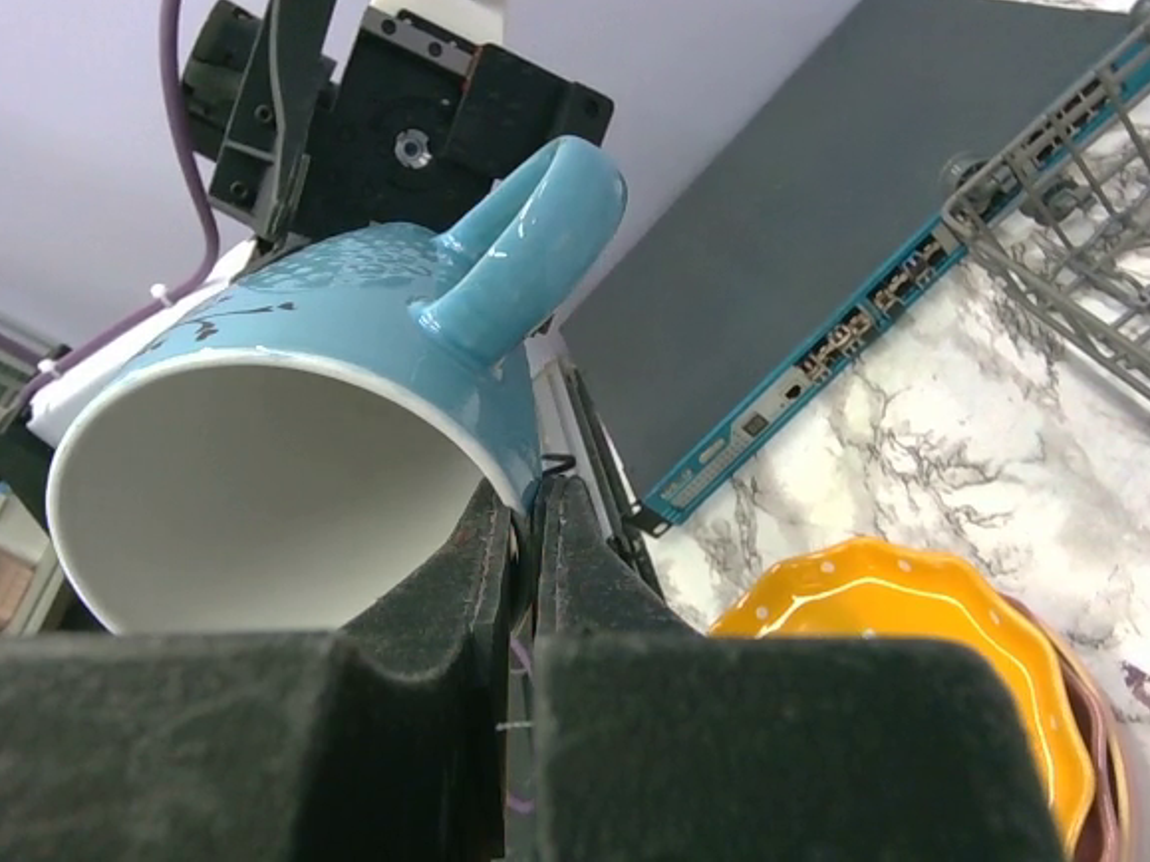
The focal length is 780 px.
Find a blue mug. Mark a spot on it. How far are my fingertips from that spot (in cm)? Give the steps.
Where the fingertips would meet: pixel (541, 493), depth ≈ 14.9 cm
Blue mug: pixel (294, 445), depth ≈ 16.8 cm
Ahead = object depth − fingertip depth = 16.8 − 14.9 = 1.9 cm
Right of the fingertips ≈ -5.4 cm
Down from the fingertips ≈ -0.8 cm
Total distance = √(ahead² + right² + down²) = √(1.9² + (-5.4)² + (-0.8)²) = 5.8 cm
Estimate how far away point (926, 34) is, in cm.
61.5
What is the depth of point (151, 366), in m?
0.114
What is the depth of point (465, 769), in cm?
7.4
